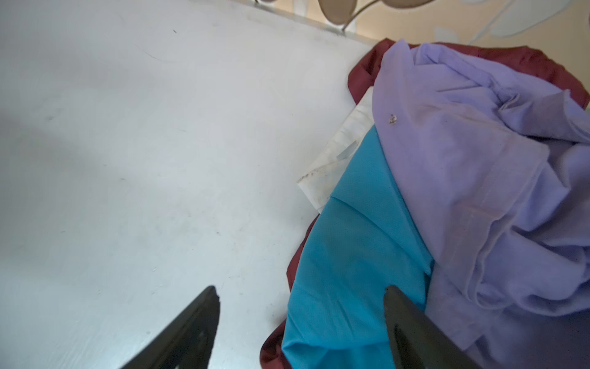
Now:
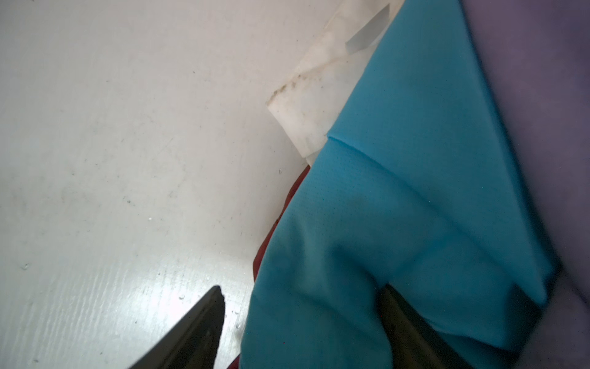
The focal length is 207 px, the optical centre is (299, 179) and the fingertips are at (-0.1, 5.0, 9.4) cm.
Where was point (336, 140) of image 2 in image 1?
[335, 198]
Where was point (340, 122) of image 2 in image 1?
[336, 190]
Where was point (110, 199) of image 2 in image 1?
[207, 231]
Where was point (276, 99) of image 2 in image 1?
[302, 180]
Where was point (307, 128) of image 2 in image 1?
[318, 194]
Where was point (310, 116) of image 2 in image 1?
[320, 189]
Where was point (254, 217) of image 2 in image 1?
[288, 244]
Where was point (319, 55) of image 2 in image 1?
[324, 159]
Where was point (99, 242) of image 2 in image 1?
[198, 256]
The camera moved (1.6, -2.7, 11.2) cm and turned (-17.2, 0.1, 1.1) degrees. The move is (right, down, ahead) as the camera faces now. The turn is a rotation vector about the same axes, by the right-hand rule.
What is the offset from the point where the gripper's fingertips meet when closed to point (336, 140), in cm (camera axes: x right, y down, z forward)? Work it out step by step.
In image 1: (335, 198)
Lens distortion: small
With the camera's turn undone = (335, 198) rotated by (17.2, -0.1, -1.1) degrees = (335, 134)
Disparity in y = 134 − 140 = -6 px, too small to triangulate
Depth by eye ≈ 8.8 cm
Right of the camera ≈ 1.6 cm
Down from the camera ≈ -1.5 cm
From the fingertips = (right, down, depth) − fingertips = (1.6, -1.5, 8.8) − (-0.1, 5.0, 9.4) = (1.7, -6.5, -0.6) cm
Between the fingers? no
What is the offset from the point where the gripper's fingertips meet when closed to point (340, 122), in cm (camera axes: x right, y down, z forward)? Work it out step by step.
In image 1: (336, 190)
Lens distortion: small
With the camera's turn undone = (336, 190) rotated by (17.2, -0.1, -1.1) degrees = (336, 126)
Disparity in x = 336 − 340 = -4 px, too small to triangulate
Depth by eye ≈ 8.8 cm
Right of the camera = (x − centre x) × depth / focal length = (340 − 299) × 8.8 / 207 = 1.7 cm
Down from the camera = (y − centre y) × depth / focal length = (122 − 179) × 8.8 / 207 = -2.4 cm
From the fingertips = (right, down, depth) − fingertips = (1.7, -2.4, 8.8) − (-0.1, 5.0, 9.4) = (1.8, -7.4, -0.6) cm
Between the fingers? no
